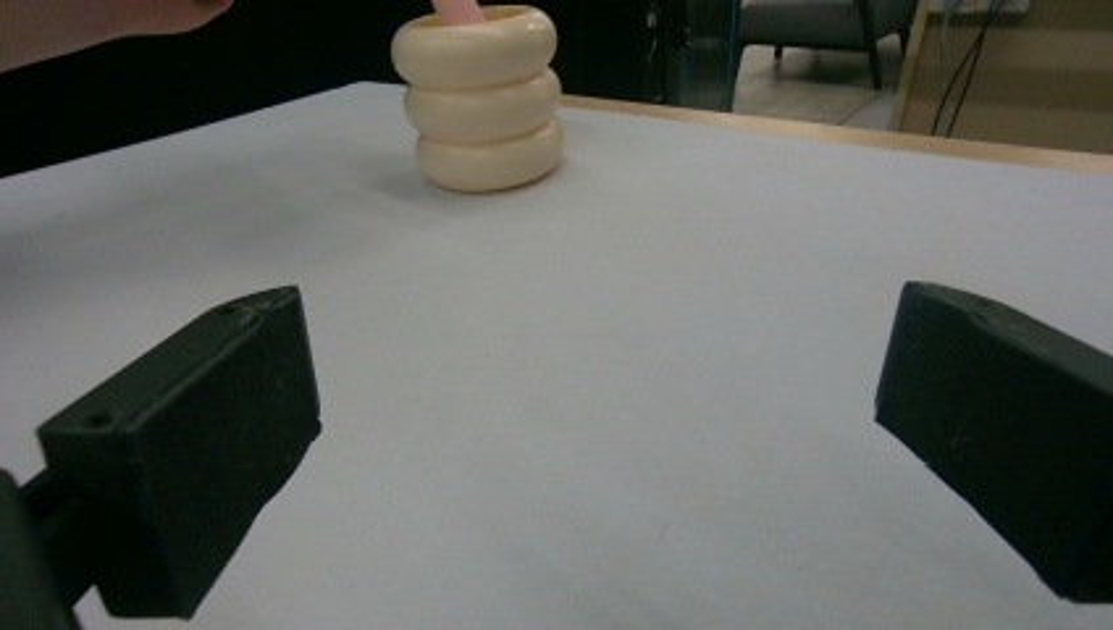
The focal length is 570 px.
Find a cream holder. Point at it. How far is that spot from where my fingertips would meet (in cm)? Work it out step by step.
Where the fingertips would meet: at (600, 348), depth ≈ 11.2 cm
Cream holder: at (473, 66), depth ≈ 32.4 cm
Ahead = object depth - fingertip depth = 32.4 - 11.2 = 21.2 cm
Right of the fingertips ≈ -5.5 cm
Down from the fingertips ≈ -14.8 cm
Total distance = √(ahead² + right² + down²) = √(21.2² + (-5.5)² + (-14.8)²) = 26.4 cm
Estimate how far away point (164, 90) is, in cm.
72.8
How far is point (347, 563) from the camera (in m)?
0.159
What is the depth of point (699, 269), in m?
0.272
